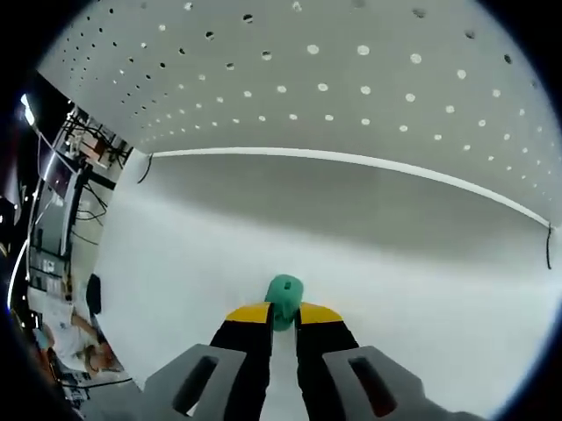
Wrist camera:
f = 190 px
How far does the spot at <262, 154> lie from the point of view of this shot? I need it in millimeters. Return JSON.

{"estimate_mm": 178}

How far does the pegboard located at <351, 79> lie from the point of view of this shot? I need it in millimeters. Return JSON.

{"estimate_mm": 73}

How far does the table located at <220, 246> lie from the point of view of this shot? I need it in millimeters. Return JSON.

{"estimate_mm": 162}

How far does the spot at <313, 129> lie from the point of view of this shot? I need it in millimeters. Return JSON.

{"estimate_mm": 126}

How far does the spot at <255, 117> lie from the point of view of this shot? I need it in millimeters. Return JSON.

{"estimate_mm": 129}

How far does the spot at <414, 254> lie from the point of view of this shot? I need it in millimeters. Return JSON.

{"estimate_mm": 110}

